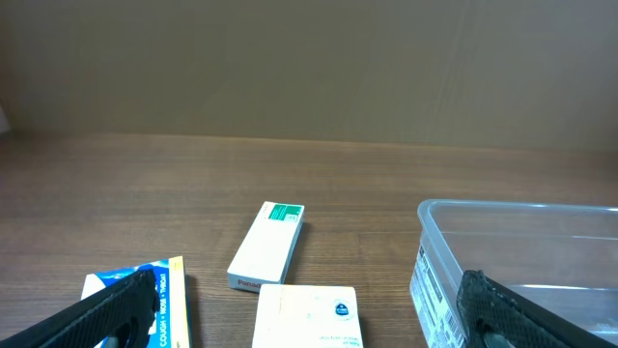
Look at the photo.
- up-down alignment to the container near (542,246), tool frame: 12.0 cm down
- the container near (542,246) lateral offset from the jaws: 22.3 cm to the right
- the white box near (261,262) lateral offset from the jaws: 4.6 cm to the left
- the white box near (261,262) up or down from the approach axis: down
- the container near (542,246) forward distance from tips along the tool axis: 16.6 cm
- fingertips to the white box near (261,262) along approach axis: 16.2 cm
